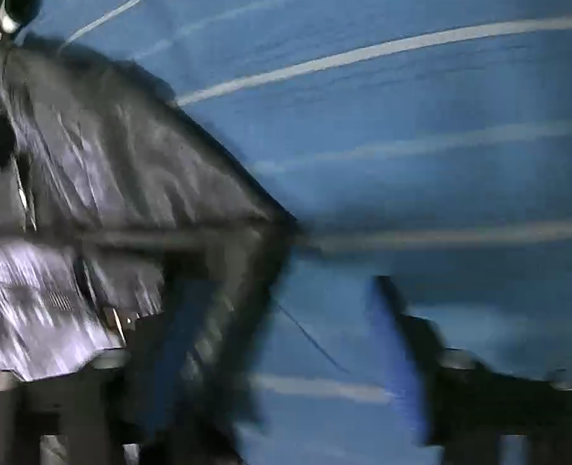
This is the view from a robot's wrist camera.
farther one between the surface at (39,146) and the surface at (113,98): the surface at (39,146)
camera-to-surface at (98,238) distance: 163 millimetres
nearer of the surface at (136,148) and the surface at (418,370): the surface at (418,370)
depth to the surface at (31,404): 63 millimetres
